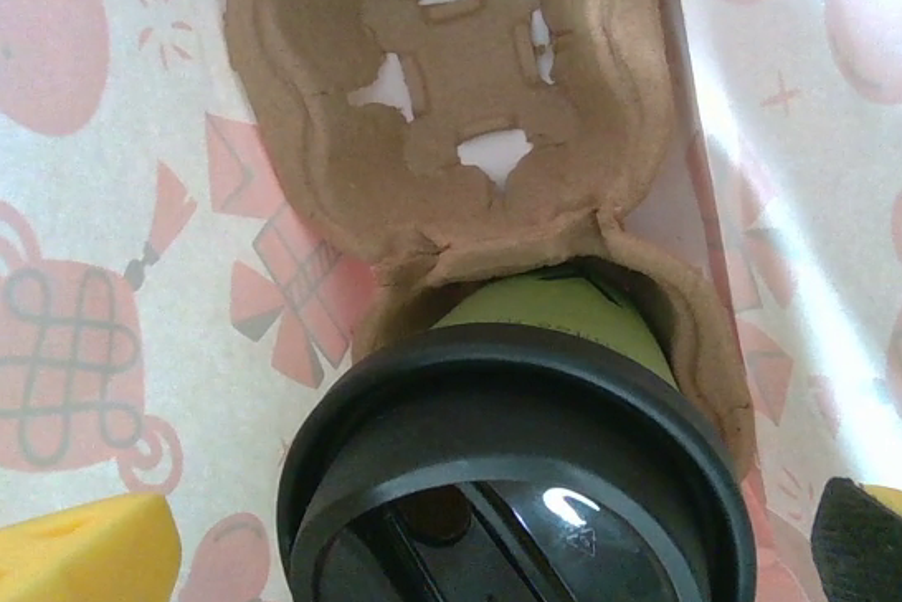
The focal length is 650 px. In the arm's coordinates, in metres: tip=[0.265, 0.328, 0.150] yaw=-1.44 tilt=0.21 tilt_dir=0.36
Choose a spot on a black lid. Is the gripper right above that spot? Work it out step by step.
Black lid: at (516, 415)
Spot straight below the gripper: (500, 490)
Offset right in the picture ≈ 0.002 m
Offset up in the picture ≈ 0.010 m
Picture right, in the arm's axes = (cos(yaw), sin(yaw)) = (cos(-1.44), sin(-1.44)) = (0.130, -0.991)
Picture up, in the arm's axes = (-sin(yaw), cos(yaw)) = (0.991, 0.130)
Move = offset right × picture right + offset up × picture up = 0.002 × (0.130, -0.991) + 0.010 × (0.991, 0.130) = (0.010, -0.001) m
Goal = tip + move = (0.265, 0.328) + (0.010, -0.001) = (0.275, 0.327) m
Length of the move = √(0.010² + (-0.001)²) = 0.010 m
Lined up (within 0.02 m)? 0.010 < 0.02, so yes
